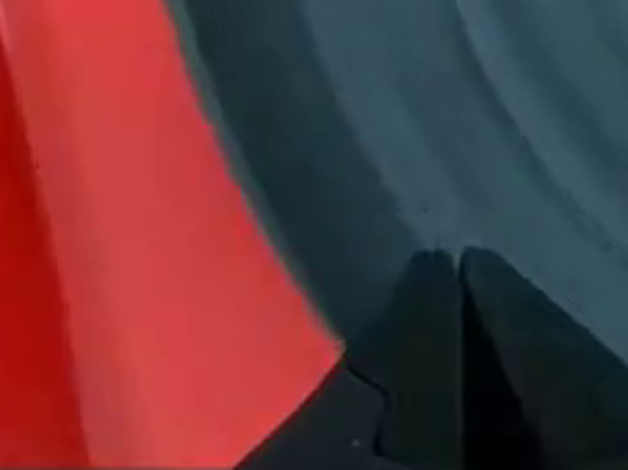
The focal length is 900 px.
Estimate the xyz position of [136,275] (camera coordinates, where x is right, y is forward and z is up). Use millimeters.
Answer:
(-31, 161, -7)

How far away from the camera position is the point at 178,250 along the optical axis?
0.158 meters

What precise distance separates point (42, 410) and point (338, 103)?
75 mm

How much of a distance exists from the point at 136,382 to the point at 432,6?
85 mm

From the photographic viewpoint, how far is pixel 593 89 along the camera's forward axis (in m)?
0.128

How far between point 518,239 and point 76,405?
0.277ft

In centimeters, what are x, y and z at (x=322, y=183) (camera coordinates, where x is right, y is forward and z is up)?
(0.1, 13.7, 0.8)

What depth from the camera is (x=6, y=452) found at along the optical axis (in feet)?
0.509

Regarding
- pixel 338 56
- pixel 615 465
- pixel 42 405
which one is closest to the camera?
pixel 615 465

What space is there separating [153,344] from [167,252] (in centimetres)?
1.7

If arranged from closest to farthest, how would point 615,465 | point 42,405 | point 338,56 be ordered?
point 615,465, point 338,56, point 42,405

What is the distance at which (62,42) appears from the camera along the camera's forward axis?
15.4cm

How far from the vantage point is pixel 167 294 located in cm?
16.1

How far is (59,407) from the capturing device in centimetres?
16.3

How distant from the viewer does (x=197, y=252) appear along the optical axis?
0.518 ft

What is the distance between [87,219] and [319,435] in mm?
105

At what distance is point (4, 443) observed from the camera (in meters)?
0.155

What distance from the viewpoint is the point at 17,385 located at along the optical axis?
15.7cm

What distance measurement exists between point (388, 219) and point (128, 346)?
0.056 m

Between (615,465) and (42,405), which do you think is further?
(42,405)

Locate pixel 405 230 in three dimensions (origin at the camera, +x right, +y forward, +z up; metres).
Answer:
(0.014, 0.137, 0.001)

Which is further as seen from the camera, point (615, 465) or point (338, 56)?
point (338, 56)
